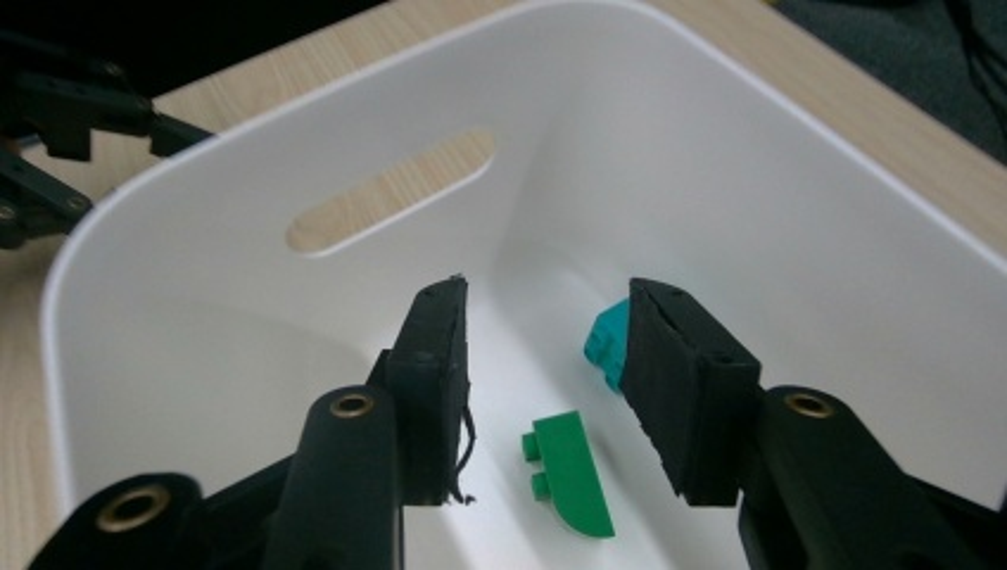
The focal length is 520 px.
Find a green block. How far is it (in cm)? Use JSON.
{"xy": [568, 483], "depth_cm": 21.6}
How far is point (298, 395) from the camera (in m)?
0.212
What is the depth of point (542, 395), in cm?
24.7
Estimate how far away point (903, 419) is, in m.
0.150
